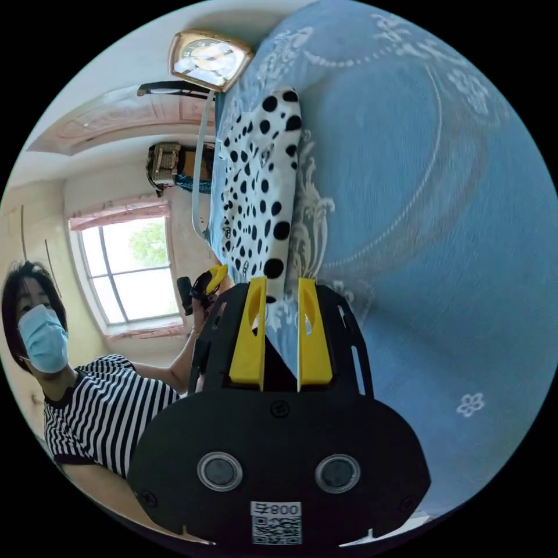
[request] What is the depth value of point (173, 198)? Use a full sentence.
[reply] The distance from the camera to point (173, 198) comes out to 2.26 metres.
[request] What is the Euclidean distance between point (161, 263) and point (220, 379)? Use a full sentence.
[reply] The segment joining point (161, 263) and point (220, 379) has a length of 3.77 metres.
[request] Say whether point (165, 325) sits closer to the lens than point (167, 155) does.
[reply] No.
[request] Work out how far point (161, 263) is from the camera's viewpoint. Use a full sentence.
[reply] From the lens, point (161, 263) is about 2.85 metres away.
